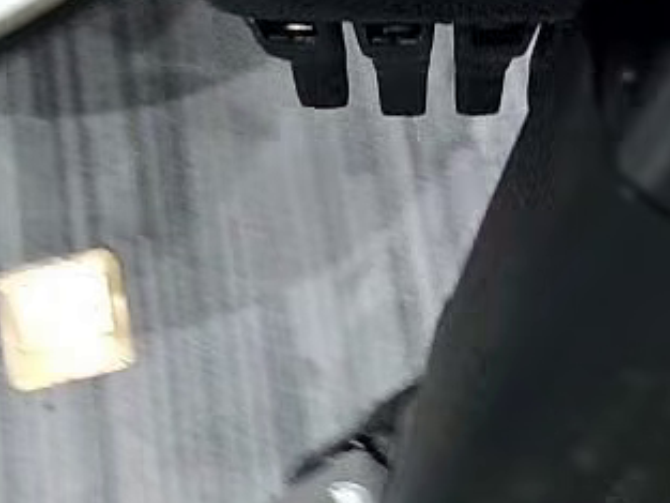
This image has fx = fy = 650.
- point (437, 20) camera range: 0.073 m
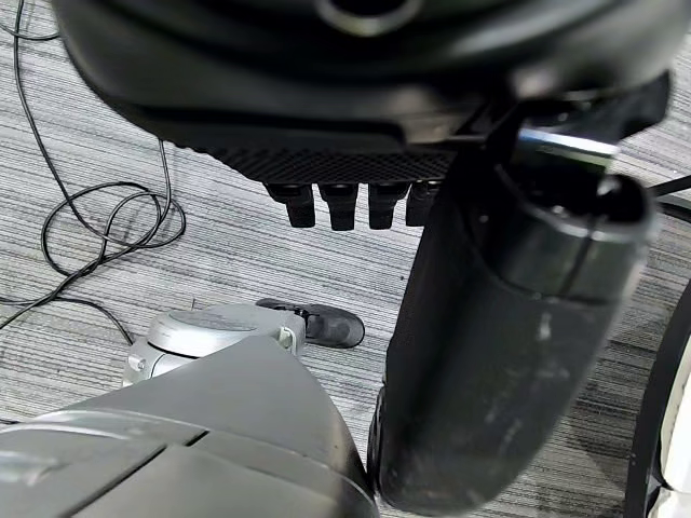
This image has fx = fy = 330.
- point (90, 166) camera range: 0.528 m
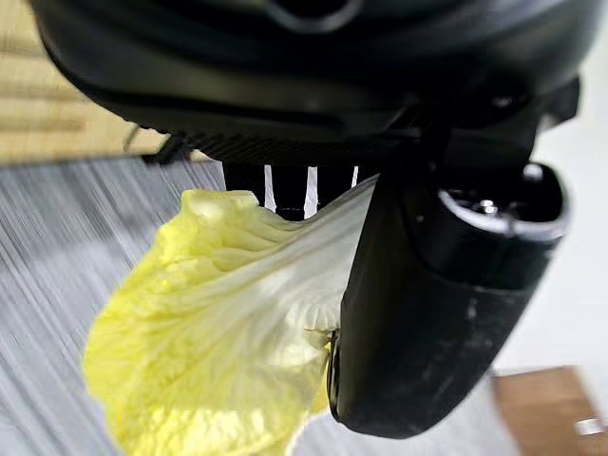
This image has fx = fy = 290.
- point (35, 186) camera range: 0.635 m
